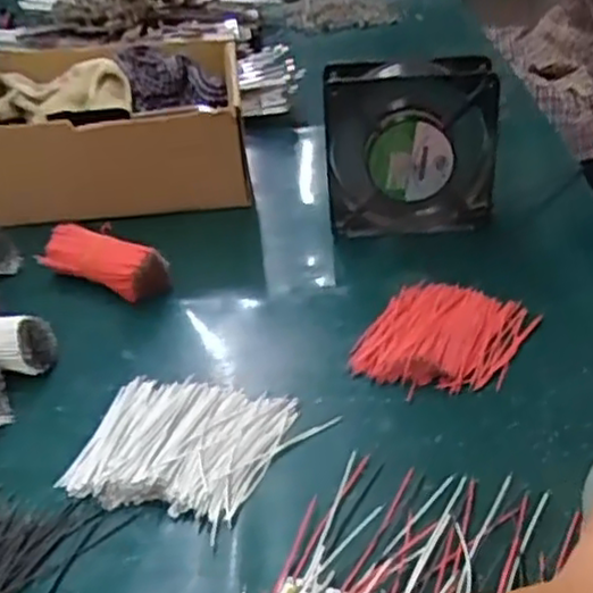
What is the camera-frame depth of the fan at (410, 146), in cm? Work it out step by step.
Edge pixels: (410, 61), (410, 234)
True size parallel to the image plane ≈ 12.5 cm
Size in pixels = 234 - 61 = 173 px
Focal length ≈ 800 px
Distance = focal length × true size / size in pixels = 800 × 12.5 / 173 = 57.8 cm
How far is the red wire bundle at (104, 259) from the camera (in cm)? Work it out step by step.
Edge pixels: (49, 239), (170, 287)
True size parallel to the image plane ≈ 8.9 cm
Size in pixels = √((170 - 49)² + (287 - 239)²) = 130 px
Distance = focal length × true size / size in pixels = 800 × 8.9 / 130 = 54.8 cm
